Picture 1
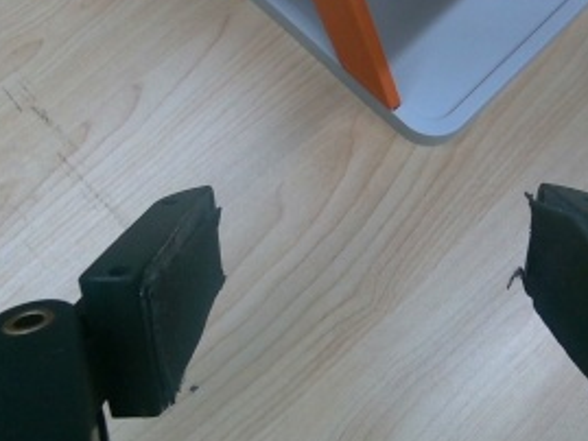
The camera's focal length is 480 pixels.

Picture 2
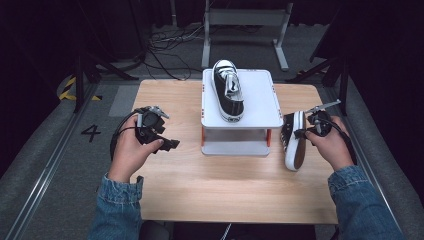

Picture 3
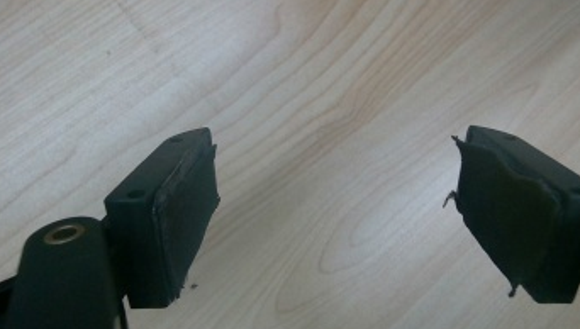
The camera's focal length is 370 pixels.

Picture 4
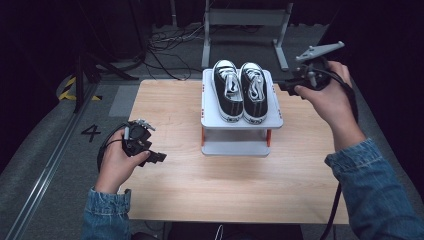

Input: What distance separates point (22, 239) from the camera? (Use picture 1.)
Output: Around 9.8 inches
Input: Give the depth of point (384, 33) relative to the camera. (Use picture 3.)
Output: Around 8.5 inches
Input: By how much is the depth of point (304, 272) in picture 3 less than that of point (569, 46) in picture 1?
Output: 2.8 inches
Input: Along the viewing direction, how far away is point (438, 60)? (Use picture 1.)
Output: Around 10.1 inches
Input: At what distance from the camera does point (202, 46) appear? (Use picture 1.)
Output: Around 10.8 inches
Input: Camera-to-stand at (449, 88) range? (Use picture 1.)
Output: Around 9.9 inches
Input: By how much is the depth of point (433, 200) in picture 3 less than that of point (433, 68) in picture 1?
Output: 2.1 inches
